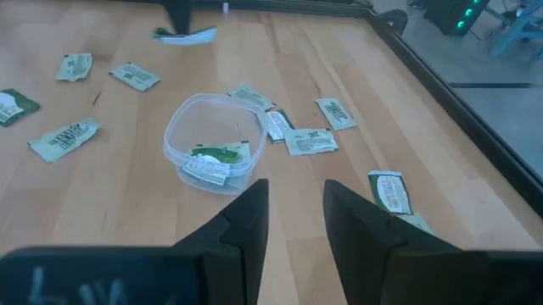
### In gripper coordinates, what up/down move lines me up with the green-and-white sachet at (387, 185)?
Down by 0.082 meters

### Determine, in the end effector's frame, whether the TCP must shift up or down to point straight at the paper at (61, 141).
Down

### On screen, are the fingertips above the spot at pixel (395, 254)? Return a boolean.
True

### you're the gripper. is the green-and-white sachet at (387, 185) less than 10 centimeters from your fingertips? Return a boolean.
False

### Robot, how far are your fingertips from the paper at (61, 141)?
0.279 meters

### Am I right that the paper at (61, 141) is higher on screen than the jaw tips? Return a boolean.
True

